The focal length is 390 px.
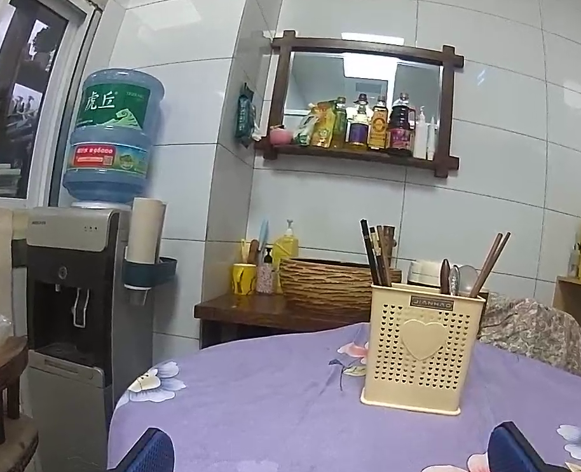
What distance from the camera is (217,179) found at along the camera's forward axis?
119.8 centimetres

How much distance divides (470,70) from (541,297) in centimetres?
100.0

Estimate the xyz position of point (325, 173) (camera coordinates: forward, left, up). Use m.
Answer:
(1.516, -0.131, 0.249)

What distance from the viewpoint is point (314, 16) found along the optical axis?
5.083 ft

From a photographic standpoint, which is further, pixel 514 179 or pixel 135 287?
pixel 514 179

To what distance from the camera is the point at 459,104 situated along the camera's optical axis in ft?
4.708

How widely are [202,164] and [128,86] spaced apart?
1.115 feet

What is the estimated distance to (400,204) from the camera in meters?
1.462

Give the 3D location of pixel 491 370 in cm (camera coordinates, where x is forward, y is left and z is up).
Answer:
(60.9, -36.4, -23.4)

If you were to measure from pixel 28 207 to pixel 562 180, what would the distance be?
1.977 m

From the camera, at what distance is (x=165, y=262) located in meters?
1.055

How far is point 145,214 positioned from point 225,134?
0.409m

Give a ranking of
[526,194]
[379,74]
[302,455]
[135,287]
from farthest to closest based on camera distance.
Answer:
[379,74] > [526,194] > [135,287] > [302,455]

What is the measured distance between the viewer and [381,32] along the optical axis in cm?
149.8

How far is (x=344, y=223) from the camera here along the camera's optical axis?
4.907ft

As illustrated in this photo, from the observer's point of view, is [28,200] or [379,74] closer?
[28,200]

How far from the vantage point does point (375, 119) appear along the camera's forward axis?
140.5cm

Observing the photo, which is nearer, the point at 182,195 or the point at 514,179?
the point at 182,195

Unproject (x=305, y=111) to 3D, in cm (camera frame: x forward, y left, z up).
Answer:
(154.7, -5.1, 51.4)

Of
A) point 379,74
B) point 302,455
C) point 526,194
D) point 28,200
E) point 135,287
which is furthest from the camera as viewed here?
point 379,74

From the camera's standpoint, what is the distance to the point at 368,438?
36.2 cm

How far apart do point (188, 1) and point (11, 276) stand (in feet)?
3.522

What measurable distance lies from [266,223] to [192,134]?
47.4 centimetres
